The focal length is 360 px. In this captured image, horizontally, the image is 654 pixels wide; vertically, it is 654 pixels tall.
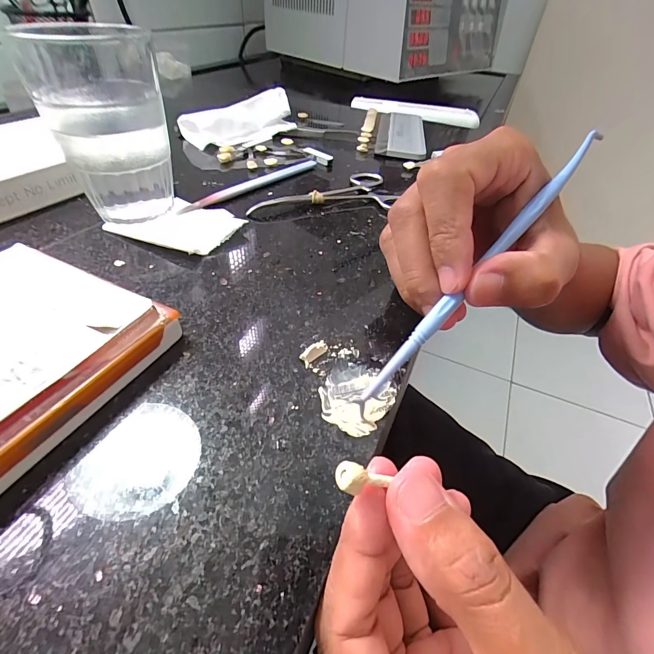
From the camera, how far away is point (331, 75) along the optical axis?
0.698 m

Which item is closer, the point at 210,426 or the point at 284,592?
the point at 284,592

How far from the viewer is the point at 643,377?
0.311 metres

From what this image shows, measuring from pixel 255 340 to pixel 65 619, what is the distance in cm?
10.5

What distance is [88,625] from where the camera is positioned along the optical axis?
0.091 m

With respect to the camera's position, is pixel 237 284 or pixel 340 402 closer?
pixel 340 402

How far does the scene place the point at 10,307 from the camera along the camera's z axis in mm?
144

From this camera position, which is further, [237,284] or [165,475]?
[237,284]

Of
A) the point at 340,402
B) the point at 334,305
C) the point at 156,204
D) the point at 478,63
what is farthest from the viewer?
the point at 478,63

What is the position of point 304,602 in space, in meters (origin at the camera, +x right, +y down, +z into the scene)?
(-0.006, 0.074, 0.097)

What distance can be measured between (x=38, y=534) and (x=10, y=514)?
12 mm

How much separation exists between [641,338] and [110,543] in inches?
15.58

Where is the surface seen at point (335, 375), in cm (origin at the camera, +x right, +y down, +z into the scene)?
(0.4, 2.0, 15.4)

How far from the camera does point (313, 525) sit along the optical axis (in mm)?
111

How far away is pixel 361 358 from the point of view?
16.1 cm

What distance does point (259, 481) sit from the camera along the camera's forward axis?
0.392 ft

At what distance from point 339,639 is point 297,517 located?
3.1 cm

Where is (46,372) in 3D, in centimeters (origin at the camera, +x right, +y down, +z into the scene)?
(-9.4, 1.5, 12.1)

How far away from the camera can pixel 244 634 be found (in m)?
0.092

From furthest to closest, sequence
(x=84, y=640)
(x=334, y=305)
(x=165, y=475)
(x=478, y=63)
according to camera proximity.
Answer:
(x=478, y=63)
(x=334, y=305)
(x=165, y=475)
(x=84, y=640)

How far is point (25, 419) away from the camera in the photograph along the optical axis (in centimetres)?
11.4

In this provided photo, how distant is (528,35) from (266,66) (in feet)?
2.149

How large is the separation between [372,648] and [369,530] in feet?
0.095
